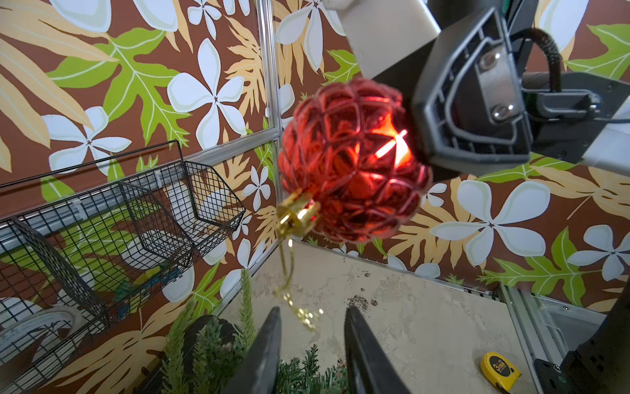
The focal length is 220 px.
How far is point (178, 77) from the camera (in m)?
0.435
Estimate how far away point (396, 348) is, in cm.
50.7
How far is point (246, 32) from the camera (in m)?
0.584
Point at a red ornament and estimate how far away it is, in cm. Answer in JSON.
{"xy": [351, 160], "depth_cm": 6.1}
